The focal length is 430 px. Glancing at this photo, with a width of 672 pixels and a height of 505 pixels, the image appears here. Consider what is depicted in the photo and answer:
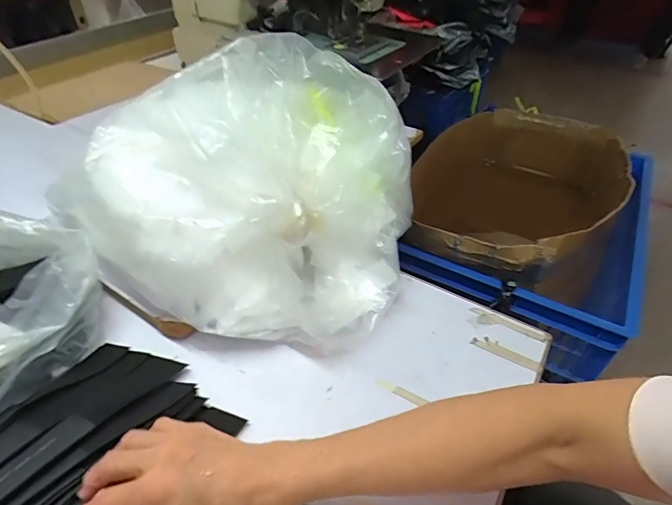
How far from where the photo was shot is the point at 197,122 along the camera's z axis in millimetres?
463

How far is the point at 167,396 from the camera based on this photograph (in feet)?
1.408

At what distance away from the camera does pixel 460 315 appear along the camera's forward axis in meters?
0.526

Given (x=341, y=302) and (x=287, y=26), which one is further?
(x=287, y=26)

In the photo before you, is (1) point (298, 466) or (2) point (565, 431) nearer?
(2) point (565, 431)

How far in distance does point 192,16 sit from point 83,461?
1132 millimetres

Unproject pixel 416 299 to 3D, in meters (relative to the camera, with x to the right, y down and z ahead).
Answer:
(0.099, 0.058, 0.533)

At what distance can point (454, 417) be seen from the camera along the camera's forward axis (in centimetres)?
30.5

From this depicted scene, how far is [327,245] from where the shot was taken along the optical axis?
0.498m

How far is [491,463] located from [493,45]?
5.838ft

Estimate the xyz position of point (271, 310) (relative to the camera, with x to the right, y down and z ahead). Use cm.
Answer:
(-7.1, 6.3, 47.2)

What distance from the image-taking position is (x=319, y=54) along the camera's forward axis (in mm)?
534

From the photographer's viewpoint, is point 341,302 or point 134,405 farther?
point 341,302

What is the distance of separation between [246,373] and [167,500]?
7.18 inches

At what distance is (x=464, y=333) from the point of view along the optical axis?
1.663 feet

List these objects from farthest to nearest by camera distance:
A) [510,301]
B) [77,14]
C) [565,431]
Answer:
[77,14]
[510,301]
[565,431]

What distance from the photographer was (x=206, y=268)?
0.453 meters

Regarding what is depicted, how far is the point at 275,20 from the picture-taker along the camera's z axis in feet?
3.381

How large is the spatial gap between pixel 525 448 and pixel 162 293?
362 millimetres

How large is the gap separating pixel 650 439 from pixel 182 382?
395 millimetres

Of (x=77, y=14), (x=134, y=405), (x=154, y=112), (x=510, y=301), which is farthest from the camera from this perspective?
(x=77, y=14)

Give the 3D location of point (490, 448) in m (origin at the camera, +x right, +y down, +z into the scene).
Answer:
(0.104, 0.131, 0.290)

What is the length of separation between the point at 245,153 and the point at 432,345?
0.296 meters
